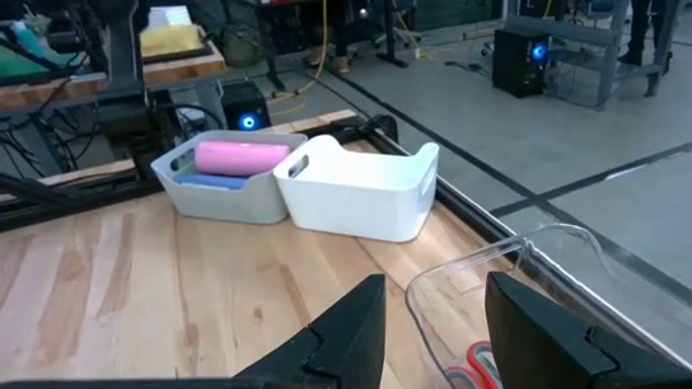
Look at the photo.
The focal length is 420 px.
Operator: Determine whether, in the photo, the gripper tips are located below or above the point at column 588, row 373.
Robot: The gripper tips appear above the point at column 588, row 373 in the photo.
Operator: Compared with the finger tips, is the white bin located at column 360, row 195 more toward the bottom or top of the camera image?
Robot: The white bin located at column 360, row 195 is nearer the top of the camera image than the finger tips.
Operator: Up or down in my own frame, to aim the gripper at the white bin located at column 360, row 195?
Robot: Move down.
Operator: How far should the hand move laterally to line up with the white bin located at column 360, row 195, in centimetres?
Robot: 6.4 centimetres to the left.
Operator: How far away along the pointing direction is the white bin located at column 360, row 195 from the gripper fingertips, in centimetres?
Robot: 38.1 centimetres in the pointing direction.
